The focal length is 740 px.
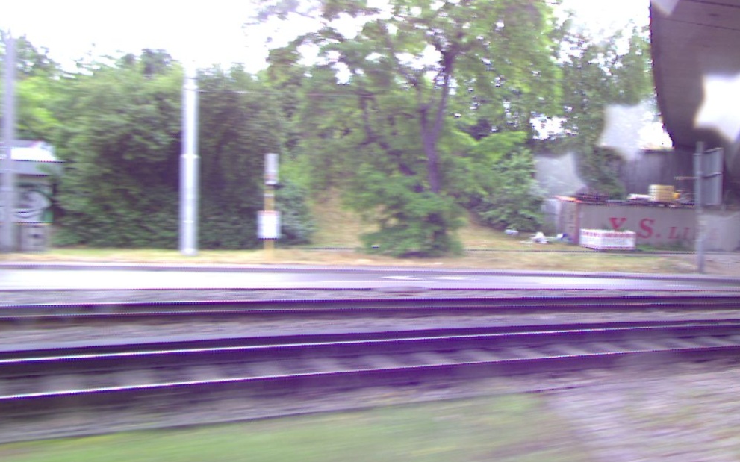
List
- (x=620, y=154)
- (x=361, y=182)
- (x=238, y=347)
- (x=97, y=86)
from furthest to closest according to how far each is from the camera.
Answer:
(x=620, y=154) → (x=97, y=86) → (x=361, y=182) → (x=238, y=347)

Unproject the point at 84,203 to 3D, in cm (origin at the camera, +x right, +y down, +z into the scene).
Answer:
(-1280, -118, 3407)

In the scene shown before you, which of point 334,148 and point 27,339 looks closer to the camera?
point 27,339

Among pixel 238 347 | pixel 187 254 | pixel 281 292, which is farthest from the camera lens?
pixel 187 254

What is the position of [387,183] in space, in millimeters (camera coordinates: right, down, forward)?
(735, -1814, 28876)

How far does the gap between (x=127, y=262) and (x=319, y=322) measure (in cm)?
1135

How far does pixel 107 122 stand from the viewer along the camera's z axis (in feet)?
111

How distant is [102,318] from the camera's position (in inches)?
408

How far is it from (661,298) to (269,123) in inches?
970

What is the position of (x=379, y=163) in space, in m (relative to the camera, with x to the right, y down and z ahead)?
(0.45, -2.73, 31.27)

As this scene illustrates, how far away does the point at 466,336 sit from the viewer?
9155 mm

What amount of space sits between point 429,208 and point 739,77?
15.1m

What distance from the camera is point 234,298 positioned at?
12.7 metres

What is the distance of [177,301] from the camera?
12.3 meters

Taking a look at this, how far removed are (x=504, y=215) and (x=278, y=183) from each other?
48.2 feet

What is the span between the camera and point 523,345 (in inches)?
352

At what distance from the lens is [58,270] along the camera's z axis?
17.3m

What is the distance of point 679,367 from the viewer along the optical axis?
23.2 feet

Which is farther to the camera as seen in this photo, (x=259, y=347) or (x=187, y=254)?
(x=187, y=254)

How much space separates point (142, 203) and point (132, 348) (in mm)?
29439

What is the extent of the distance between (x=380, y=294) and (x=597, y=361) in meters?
6.00

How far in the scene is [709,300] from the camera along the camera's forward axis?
544 inches
